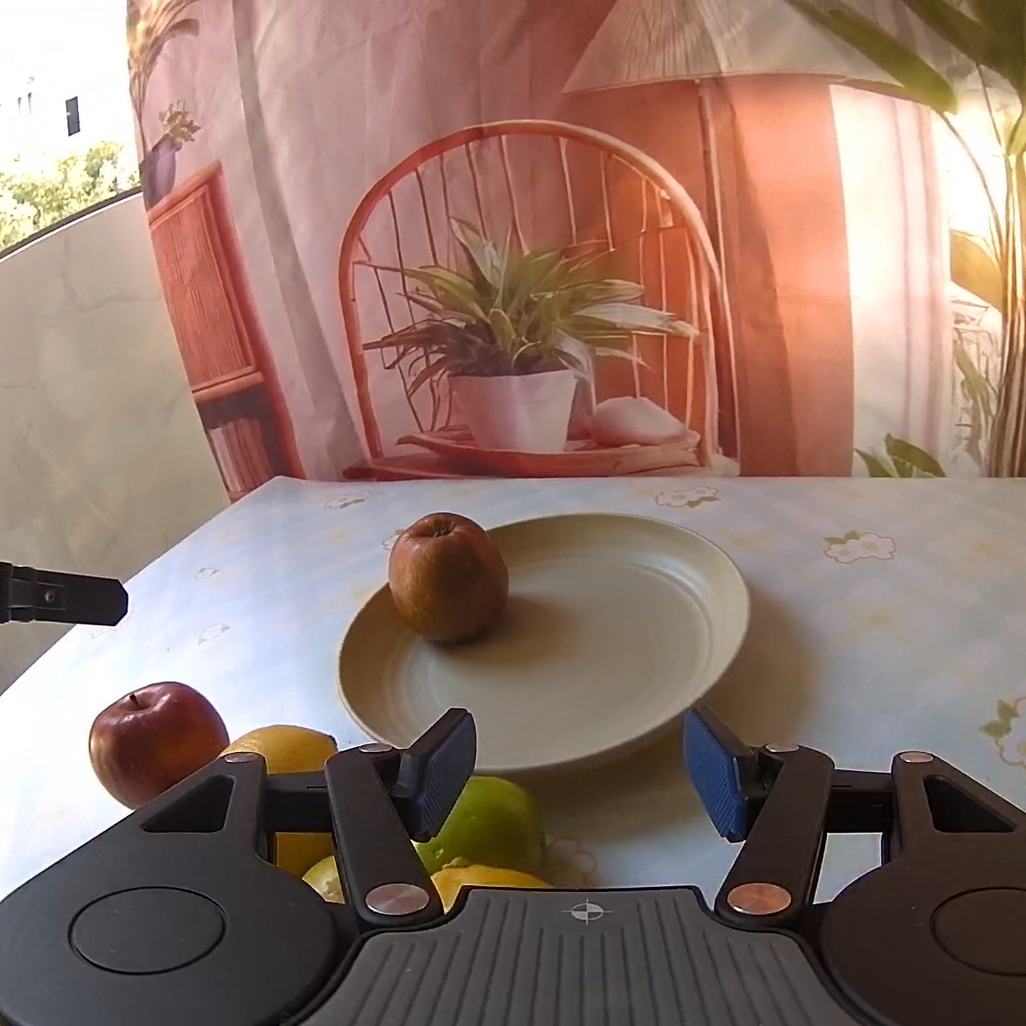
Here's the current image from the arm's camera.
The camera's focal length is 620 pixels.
<question>If the lemon near 288,745 were knocked straight sideways toward the farther of the photo's left and right edges, which edge would it head for, left or right?</question>
<answer>Right.</answer>
<question>A curtain is lowered over the photo from its top edge. Which of the lemon near 288,745 or the brownish apple near 448,589 gets covered first?</question>
<answer>The brownish apple.</answer>
<question>To reach the red apple near 156,741 from the image centre, should the gripper move towards or away from the image's right edge?</question>
<answer>Away from.</answer>
<question>From the camera's view, which side of the green fruit near 489,824 faces away from the lemon near 288,745, right or left, so a sideways reach there won't hit the lemon near 288,745?</question>
<answer>Right.</answer>
<question>In top-left-origin pixel coordinates, is the y of the brownish apple near 448,589 minus the y of the green fruit near 489,824 negative or positive?</question>
<answer>Negative.</answer>
<question>A lid slides in horizontally and hides the brownish apple near 448,589 only after hiding the red apple near 156,741. From which side of the image does it enter: right or left?</question>
<answer>Left.</answer>
